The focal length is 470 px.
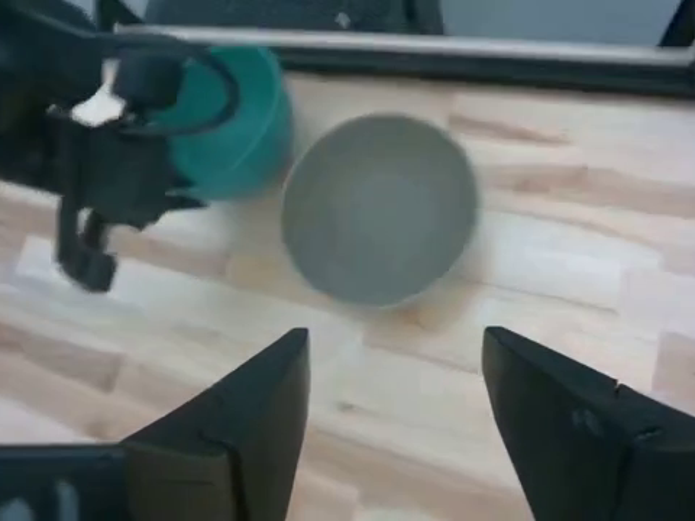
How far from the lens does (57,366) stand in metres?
0.485

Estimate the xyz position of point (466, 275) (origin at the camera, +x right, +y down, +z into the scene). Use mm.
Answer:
(98, 13, 384)

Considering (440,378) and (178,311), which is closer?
(440,378)

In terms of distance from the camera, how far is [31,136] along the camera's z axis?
0.951ft

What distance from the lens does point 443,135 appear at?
13.28 inches

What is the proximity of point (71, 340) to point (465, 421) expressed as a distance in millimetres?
400

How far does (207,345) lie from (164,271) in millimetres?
92

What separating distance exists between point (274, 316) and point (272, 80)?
20.5cm

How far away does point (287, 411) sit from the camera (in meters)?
0.081

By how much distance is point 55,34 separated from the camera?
0.246 meters

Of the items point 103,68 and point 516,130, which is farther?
point 516,130

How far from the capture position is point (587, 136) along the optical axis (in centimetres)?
38.0

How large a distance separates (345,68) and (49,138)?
26.6cm

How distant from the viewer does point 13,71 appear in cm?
23.3

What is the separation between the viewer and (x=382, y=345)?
39.1 centimetres

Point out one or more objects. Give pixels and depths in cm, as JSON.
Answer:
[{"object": "grey bowl", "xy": [380, 210], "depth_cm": 38.7}]

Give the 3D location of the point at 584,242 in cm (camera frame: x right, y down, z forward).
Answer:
(18.5, -1.4, 36.3)
